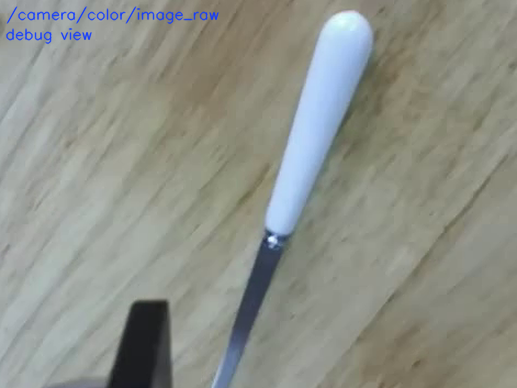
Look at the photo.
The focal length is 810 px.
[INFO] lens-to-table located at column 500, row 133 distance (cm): 21.9
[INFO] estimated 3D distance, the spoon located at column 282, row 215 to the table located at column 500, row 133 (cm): 6.2
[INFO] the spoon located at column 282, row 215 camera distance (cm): 21.9
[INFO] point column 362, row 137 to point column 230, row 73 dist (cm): 4.0
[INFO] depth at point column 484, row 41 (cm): 21.1
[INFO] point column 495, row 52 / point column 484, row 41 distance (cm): 0.4
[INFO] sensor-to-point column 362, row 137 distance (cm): 22.0
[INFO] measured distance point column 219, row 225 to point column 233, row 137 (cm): 2.6
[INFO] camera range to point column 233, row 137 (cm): 22.2
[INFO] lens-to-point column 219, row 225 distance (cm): 23.0
